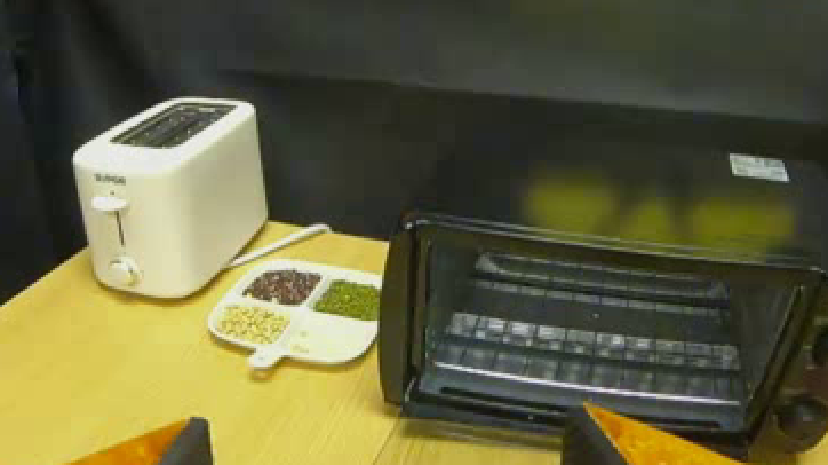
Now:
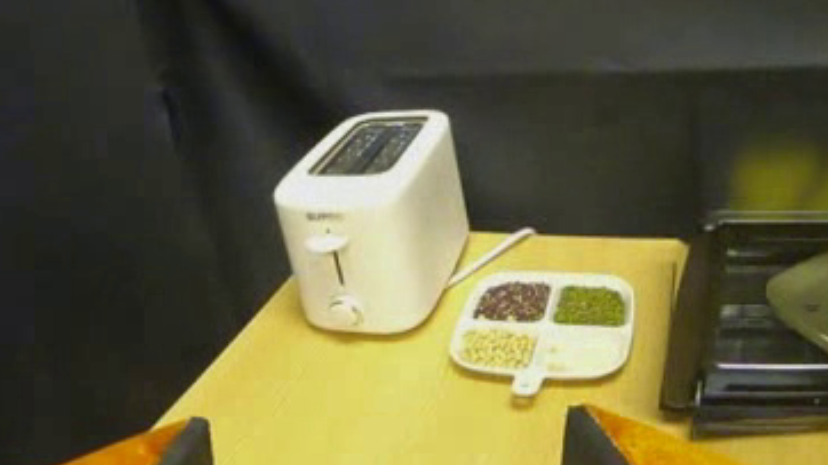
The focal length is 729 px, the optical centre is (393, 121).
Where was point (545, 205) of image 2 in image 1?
[342, 205]
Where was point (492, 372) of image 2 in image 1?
[240, 344]
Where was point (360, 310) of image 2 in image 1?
[136, 272]
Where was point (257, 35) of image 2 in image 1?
[105, 16]
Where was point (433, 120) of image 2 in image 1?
[239, 109]
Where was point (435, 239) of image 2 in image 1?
[218, 217]
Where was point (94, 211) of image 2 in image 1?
out of view
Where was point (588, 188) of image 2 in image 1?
[384, 195]
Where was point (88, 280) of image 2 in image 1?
out of view
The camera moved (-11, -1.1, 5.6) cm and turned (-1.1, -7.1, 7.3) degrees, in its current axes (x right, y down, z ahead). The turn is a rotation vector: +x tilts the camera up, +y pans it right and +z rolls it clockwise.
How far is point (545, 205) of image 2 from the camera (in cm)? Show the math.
In image 1: (342, 205)
Lens distortion: too large to triangulate
Depth by eye ≈ 80.9 cm
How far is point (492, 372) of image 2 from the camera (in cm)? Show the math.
In image 1: (240, 344)
Lens distortion: too large to triangulate
Depth by eye ≈ 53.5 cm
